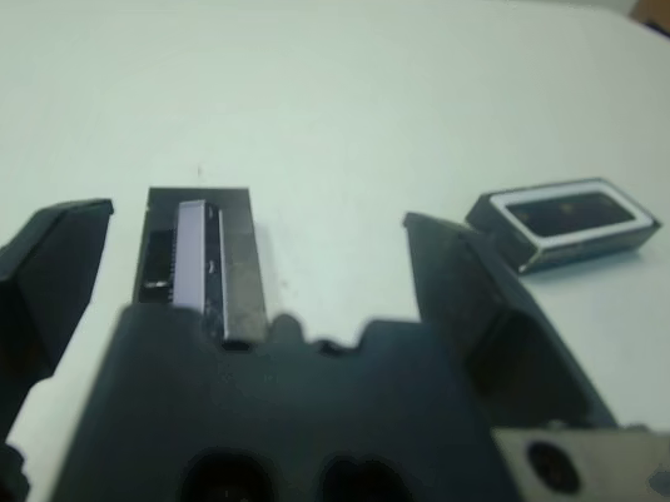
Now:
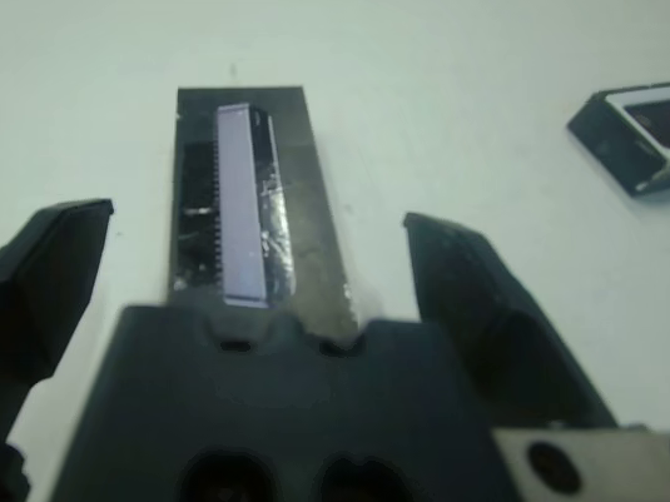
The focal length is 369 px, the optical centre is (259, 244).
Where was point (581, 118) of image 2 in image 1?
[473, 214]
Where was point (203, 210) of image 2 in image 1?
[160, 284]
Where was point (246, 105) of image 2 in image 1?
[202, 201]
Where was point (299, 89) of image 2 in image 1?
[246, 190]
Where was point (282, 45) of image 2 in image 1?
[239, 152]
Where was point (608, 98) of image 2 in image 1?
[492, 198]
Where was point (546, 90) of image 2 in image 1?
[449, 192]
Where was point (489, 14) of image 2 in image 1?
[406, 131]
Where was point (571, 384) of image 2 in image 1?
on the gripper
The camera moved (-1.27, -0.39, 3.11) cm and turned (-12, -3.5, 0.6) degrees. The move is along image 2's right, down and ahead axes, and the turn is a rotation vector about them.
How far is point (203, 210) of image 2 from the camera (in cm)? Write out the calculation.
In image 1: (160, 284)
Lens distortion: small
With the camera's turn undone = (160, 284) rotated by (12, 3.5, -0.6) degrees = (184, 207)
Disparity in x = 184 - 203 = -19 px
Pixels from centre = 184 - 259 = -75 px
Depth = (focal length * move right - pixels from centre * move ahead) / disparity = (369 * (-1.27) - (-75) * 3.11) / (-19) = (-468.63 - (-233.25)) / (-19) = -235.38 / (-19) = 12.4 cm
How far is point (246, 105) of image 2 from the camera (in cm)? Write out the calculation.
In image 1: (202, 201)
Lens distortion: small
With the camera's turn undone = (202, 201) rotated by (12, 3.5, -0.6) degrees = (222, 121)
Disparity in x = 222 - 246 = -24 px
Pixels from centre = 222 - 259 = -37 px
Depth = (focal length * move right - pixels from centre * move ahead) / disparity = (369 * (-1.27) - (-37) * 3.11) / (-24) = (-468.63 - (-115.07)) / (-24) = -353.56 / (-24) = 14.7 cm
